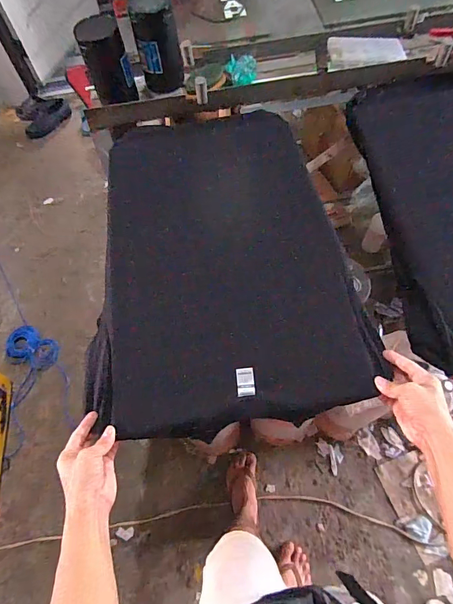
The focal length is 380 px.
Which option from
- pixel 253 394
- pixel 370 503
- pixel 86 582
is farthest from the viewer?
pixel 370 503

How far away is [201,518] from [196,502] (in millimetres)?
52

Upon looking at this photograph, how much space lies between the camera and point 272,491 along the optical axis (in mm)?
1325

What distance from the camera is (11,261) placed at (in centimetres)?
189.3

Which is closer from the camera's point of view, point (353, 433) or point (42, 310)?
point (353, 433)

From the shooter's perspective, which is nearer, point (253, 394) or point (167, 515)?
point (253, 394)

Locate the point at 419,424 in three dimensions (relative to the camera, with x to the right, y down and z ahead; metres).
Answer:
(0.257, 0.164, 0.506)

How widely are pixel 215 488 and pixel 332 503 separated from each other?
41.0cm

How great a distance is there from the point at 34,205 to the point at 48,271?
494mm

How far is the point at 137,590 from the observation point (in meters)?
1.219

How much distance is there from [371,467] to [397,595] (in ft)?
1.202

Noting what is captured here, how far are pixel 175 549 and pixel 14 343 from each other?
1051 mm

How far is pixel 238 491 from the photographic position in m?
1.260

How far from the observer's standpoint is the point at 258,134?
834 millimetres

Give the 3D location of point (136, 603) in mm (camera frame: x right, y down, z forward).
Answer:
(-286, 958, 1200)

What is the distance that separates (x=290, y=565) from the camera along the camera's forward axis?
1193mm

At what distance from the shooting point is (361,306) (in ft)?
2.106

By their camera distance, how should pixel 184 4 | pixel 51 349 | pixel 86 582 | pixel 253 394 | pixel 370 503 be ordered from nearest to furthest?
pixel 86 582
pixel 253 394
pixel 184 4
pixel 370 503
pixel 51 349

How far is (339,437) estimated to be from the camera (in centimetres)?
138.1

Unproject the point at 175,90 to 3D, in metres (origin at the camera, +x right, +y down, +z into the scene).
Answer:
(-0.124, -0.513, 0.910)

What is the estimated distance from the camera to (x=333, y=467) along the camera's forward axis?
4.429ft

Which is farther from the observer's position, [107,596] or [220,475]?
[220,475]

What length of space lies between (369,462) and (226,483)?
1.684ft
